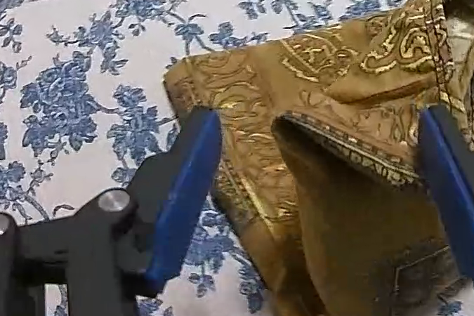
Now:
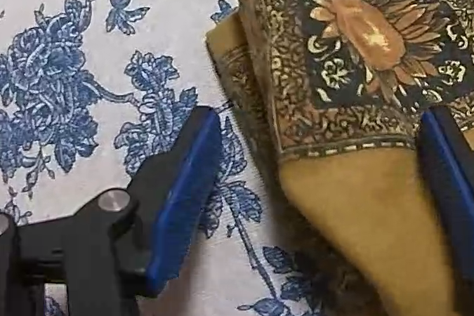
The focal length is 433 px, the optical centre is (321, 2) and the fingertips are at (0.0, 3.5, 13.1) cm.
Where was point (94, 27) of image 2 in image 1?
[93, 69]
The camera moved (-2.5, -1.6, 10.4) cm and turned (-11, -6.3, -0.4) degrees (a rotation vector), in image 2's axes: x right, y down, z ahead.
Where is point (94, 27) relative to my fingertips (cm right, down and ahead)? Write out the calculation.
In image 1: (93, 69)
Lens distortion: too large to triangulate
Estimated depth ≈ 14.9 cm
Right of the camera ≈ -8.7 cm
Down from the camera ≈ 0.9 cm
Offset = (right, down, depth) − fingertips = (-8.7, 0.9, 14.9) − (0.0, 3.5, 13.1) = (-8.7, -2.6, 1.8) cm
Between the fingers? no
